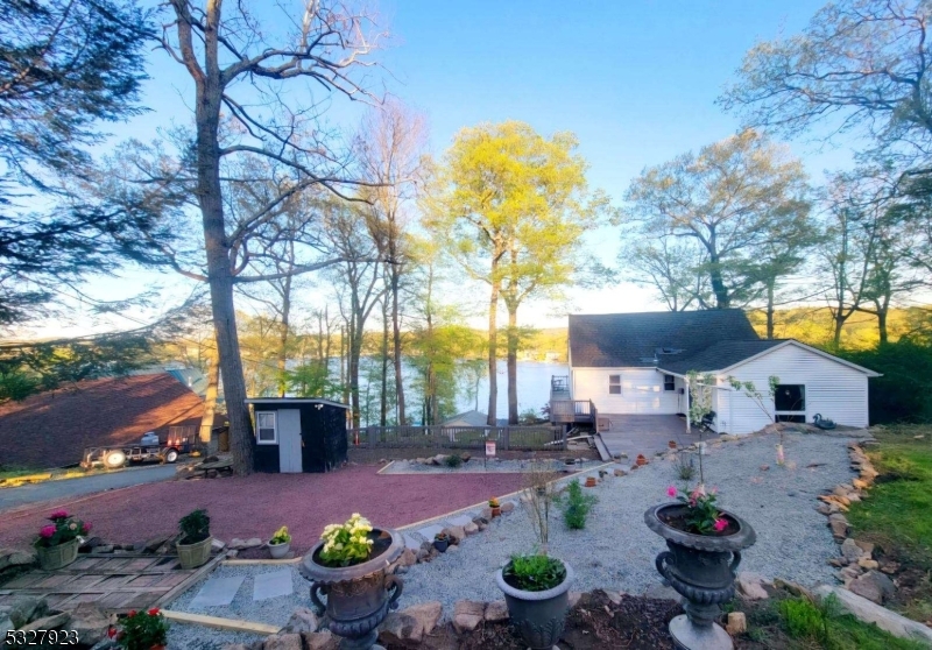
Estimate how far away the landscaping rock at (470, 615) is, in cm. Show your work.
Endpoints: (453, 615), (483, 615)
Actual size ~ 24.3 cm
Size in the image = 483 - 453 = 30 px
Focal length ~ 400 px
Distance = focal length * actual size / size in the image = 400 * 24.3 / 30 = 324.0 cm
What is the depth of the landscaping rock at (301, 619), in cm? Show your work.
Endpoints: (283, 626), (319, 626)
Actual size ~ 30.0 cm
Size in the image = 319 - 283 = 36 px
Distance = focal length * actual size / size in the image = 400 * 30.0 / 36 = 333.3 cm
